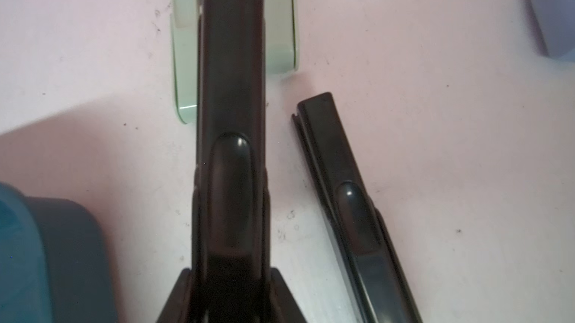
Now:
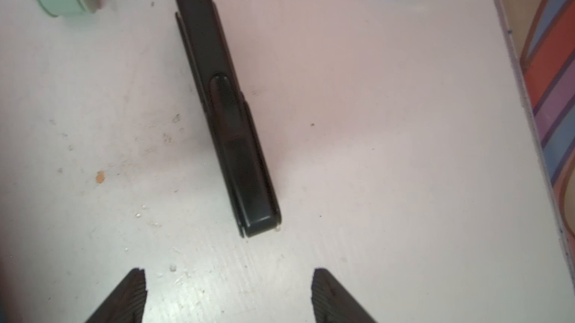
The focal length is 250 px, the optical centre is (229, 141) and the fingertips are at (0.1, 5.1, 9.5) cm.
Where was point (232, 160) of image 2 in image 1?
[368, 283]
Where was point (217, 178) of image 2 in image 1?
[337, 286]
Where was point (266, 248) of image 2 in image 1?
out of view
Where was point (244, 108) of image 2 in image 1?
[378, 221]
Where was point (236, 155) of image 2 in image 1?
[373, 278]
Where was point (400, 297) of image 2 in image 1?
out of view
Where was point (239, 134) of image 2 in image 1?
[373, 252]
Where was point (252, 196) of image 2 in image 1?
out of view
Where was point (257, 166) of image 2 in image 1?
[399, 294]
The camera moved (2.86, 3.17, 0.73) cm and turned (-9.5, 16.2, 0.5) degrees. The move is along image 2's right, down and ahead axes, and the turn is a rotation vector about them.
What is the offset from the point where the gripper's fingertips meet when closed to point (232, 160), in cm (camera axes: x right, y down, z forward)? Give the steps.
Same point in image 1: (368, 283)
Lens distortion: small, but non-square pixels can throw off triangulation
Estimated depth: about 14.1 cm
Right of the camera = (x - centre x) * depth / focal length = (232 - 229) * 14.1 / 250 = 0.2 cm
Down from the camera = (y - centre y) * depth / focal length = (160 - 141) * 14.1 / 250 = 1.1 cm
Offset = (right, down, depth) - fingertips = (0.2, 1.1, 14.1) - (0.1, 5.1, 9.5) = (0.1, -4.0, 4.6) cm
Is that point where the fingertips would close? no
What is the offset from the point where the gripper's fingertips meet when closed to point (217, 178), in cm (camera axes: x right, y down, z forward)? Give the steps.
Same point in image 1: (337, 286)
Lens distortion: small, but non-square pixels can throw off triangulation
Estimated depth: about 17.2 cm
Right of the camera = (x - centre x) * depth / focal length = (217 - 229) * 17.2 / 250 = -0.8 cm
Down from the camera = (y - centre y) * depth / focal length = (178 - 141) * 17.2 / 250 = 2.5 cm
Offset = (right, down, depth) - fingertips = (-0.8, 2.5, 17.2) - (0.1, 5.1, 9.5) = (-0.9, -2.6, 7.7) cm
Is that point where the fingertips would close? no
